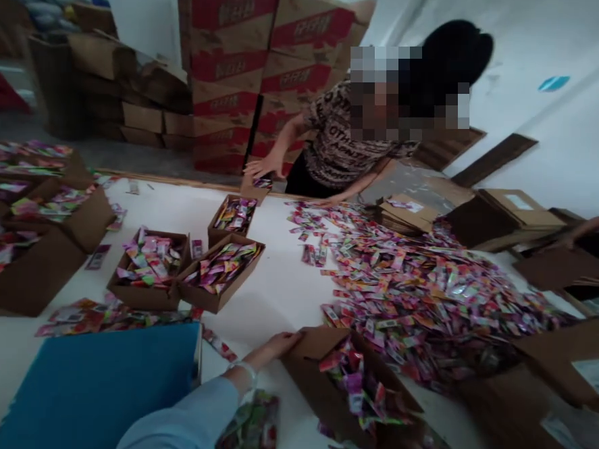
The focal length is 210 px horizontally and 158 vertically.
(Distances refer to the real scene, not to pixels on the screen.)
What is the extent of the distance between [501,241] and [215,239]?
4.578 ft

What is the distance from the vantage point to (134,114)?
1.876 metres

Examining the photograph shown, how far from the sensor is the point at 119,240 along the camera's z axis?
2.180 feet

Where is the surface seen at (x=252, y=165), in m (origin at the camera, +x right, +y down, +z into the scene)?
(-0.199, -0.322, 0.870)

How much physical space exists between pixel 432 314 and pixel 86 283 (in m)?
1.073

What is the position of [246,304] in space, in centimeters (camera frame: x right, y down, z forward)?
(-17.6, 34.3, 66.5)

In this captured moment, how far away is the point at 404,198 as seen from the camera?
4.397 feet

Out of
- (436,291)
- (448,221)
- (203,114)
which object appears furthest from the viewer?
(203,114)

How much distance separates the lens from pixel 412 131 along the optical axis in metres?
0.797

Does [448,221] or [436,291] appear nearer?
[436,291]

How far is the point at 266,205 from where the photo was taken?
1.064 metres

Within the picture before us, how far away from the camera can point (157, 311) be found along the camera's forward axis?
1.762ft

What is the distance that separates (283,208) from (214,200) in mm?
349

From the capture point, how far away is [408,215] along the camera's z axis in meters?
1.158

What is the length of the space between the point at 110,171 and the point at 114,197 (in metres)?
0.197

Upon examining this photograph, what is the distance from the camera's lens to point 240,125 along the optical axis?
1.801m

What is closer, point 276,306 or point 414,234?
point 276,306

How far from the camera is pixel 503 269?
1316 mm

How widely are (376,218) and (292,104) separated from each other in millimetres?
1448

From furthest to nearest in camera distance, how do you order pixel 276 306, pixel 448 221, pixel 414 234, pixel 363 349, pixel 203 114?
1. pixel 203 114
2. pixel 448 221
3. pixel 414 234
4. pixel 276 306
5. pixel 363 349

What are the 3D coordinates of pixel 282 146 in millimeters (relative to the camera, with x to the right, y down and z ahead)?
(-73, -427, 885)

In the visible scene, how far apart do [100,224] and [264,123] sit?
1701 mm
